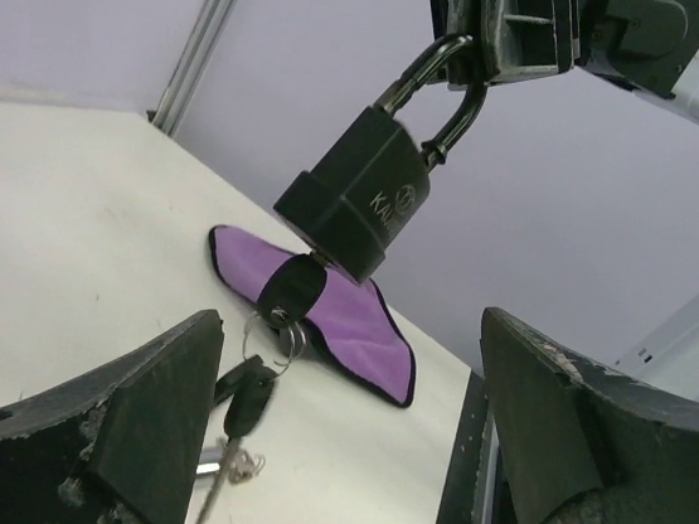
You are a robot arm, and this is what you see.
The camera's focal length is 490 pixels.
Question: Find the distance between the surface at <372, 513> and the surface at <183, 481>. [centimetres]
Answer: about 34 centimetres

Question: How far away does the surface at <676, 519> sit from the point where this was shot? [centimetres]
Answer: about 6 centimetres

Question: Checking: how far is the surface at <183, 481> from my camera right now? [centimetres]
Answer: about 12 centimetres

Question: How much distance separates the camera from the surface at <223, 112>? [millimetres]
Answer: about 874 millimetres

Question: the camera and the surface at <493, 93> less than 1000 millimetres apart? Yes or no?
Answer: yes

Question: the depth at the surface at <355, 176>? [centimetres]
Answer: about 15 centimetres

